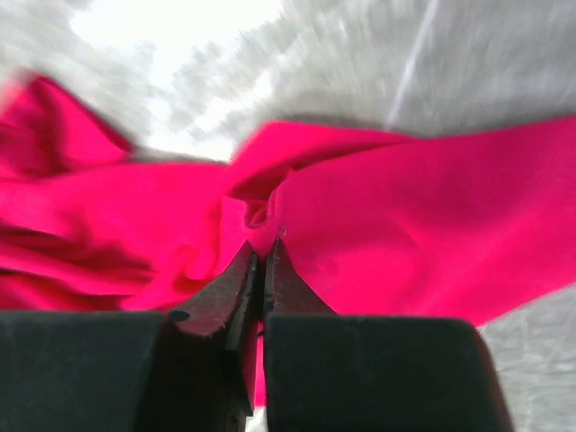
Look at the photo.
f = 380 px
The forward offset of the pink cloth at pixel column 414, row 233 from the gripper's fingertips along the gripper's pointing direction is 1.7 cm.
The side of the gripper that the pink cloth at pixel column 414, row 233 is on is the right.
